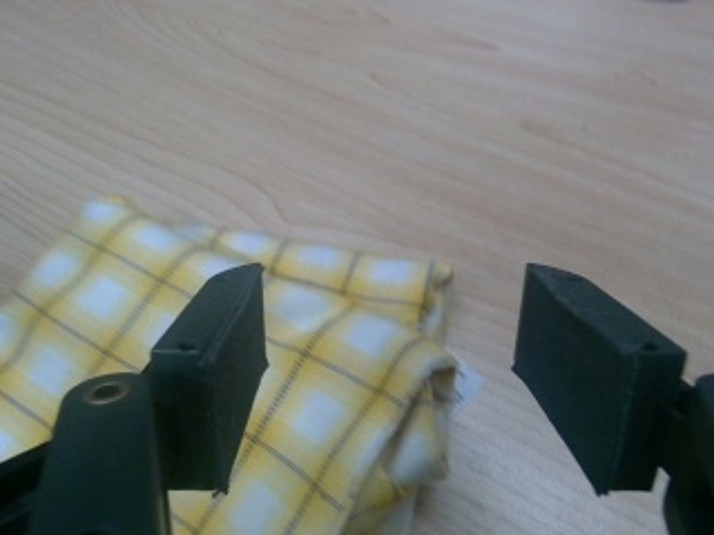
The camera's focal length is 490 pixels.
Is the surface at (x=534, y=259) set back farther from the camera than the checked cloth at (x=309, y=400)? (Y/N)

Y

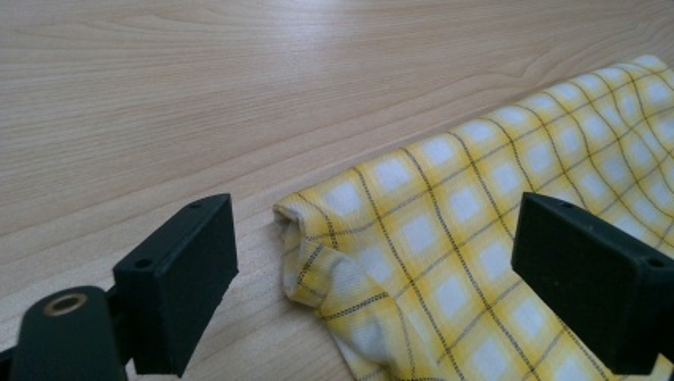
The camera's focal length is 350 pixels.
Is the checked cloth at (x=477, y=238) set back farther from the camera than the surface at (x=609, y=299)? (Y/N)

Y

